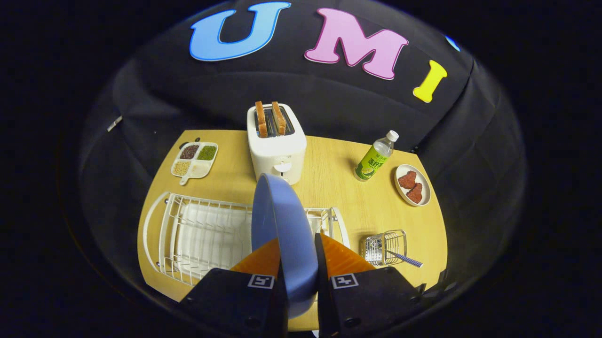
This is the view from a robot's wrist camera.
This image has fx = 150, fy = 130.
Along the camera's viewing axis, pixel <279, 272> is 7.3 cm out.
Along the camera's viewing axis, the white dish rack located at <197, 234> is 26.5 cm out.
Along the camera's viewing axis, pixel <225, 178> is 38.0 cm out.
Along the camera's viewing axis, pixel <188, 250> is 23.4 cm out.
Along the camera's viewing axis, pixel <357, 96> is 47.3 cm out.
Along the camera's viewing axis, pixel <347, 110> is 53.4 cm out.
